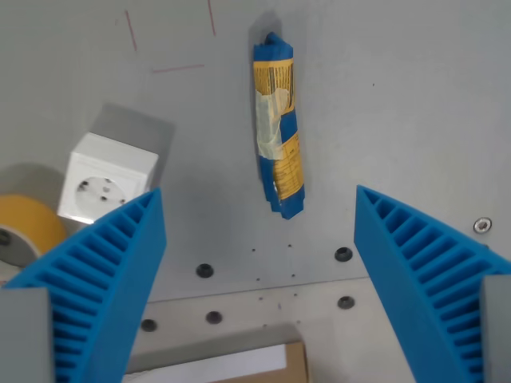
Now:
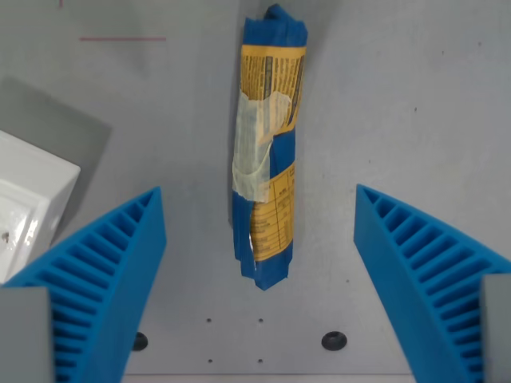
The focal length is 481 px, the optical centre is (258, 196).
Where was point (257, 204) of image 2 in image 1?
[276, 161]
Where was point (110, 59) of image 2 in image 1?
[170, 81]
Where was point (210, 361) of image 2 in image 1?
[258, 279]
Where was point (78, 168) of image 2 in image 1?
[157, 155]
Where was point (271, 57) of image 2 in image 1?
[272, 67]
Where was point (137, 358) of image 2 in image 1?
[206, 283]
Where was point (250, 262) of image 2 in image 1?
[276, 201]
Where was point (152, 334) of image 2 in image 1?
[216, 264]
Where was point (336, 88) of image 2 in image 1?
[318, 78]
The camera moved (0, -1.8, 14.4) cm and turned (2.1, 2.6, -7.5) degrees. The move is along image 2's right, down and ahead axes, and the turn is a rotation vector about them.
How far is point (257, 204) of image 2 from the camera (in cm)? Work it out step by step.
Match in image 1: (276, 161)
Lens distortion: small
Corrected for the turn = (276, 161) rotated by (-2.1, -2.6, 7.5) degrees = (257, 180)
Disparity in y = 180 - 204 = -24 px
Pixels from centre = 180 - 196 = -16 px
Depth = (focal length · move down - pixels from centre · move ahead) / disparity = (481 · (-1.8) - (-16) · 14.4) / (-24) = (-865.8 - (-230.4)) / (-24) = -635.4 / (-24) = 26.5 cm
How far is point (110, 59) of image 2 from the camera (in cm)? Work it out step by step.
Match in image 1: (170, 81)
Lens distortion: small
Corrected for the turn = (170, 81) rotated by (-2.1, -2.6, 7.5) degrees = (163, 87)
Disparity in x = 163 - 110 = 53 px
Pixels from centre = 163 - 258 = -95 px
Depth = (focal length · move right - pixels from centre · move ahead) / disparity = (481 · 0 - (-95) · 14.4) / 53 = (0 - (-1368)) / 53 = 1368 / 53 = 25.8 cm
